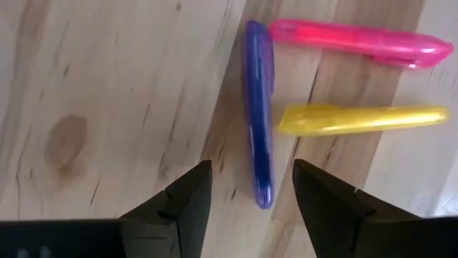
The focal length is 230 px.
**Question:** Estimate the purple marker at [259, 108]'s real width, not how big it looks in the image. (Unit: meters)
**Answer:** 0.011 meters

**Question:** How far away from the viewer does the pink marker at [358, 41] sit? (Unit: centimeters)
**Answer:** 11.2 centimeters

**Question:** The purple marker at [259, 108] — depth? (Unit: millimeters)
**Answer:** 109 millimeters

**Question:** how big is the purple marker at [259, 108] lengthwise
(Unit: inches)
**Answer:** 3.6 inches

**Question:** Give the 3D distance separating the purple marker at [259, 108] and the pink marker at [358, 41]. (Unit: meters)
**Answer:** 0.059 meters

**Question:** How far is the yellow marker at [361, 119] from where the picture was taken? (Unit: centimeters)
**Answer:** 11.5 centimeters

